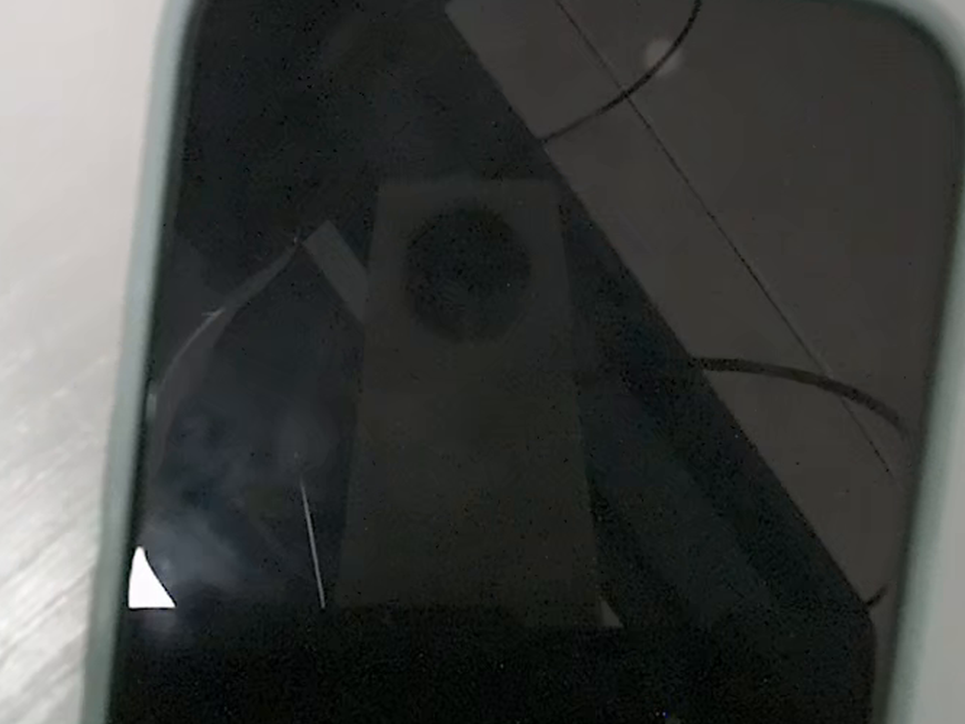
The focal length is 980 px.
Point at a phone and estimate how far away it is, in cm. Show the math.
Location: (561, 194)
Edge pixels: (104, 539), (911, 637)
Span in pixels = sqrt((911 - 104)^2 + (637 - 539)^2) = 813 px
Physical span: about 7.8 cm
Depth = focal length * physical span / span in pixels = 980 * 7.8 / 813 = 9.4 cm
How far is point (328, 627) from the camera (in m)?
0.091
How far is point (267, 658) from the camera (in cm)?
9.1
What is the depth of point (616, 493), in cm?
9.3
